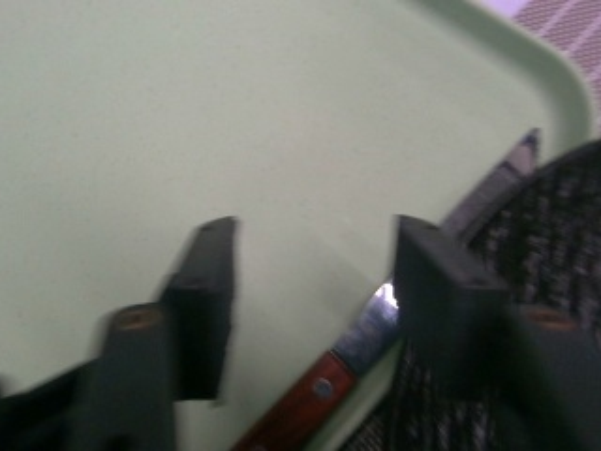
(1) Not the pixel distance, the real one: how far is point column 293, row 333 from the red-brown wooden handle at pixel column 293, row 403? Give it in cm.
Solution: Just about 2.2cm.
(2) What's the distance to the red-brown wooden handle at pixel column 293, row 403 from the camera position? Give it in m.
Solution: I'd estimate 0.132m.
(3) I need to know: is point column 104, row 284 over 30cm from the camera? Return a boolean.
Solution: False
